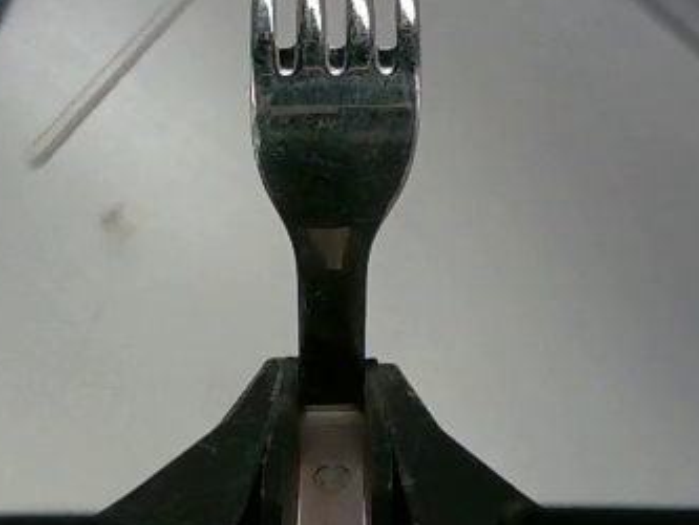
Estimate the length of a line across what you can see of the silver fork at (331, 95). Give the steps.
True size ≈ 2.4 cm
Opposite edges: (252, 95), (418, 95)
Size in pixels = 418 − 252 = 166 px
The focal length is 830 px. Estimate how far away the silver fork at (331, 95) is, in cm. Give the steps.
Distance from the camera = focal length × true size ÷ size in pixels = 830 × 2.4 ÷ 166 = 12.0 cm
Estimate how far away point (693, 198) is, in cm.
41.9
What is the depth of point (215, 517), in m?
0.08
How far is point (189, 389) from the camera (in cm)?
37.5
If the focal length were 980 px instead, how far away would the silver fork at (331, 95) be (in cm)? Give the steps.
Distance from the camera = focal length × true size ÷ size in pixels = 980 × 2.4 ÷ 166 = 14.2 cm
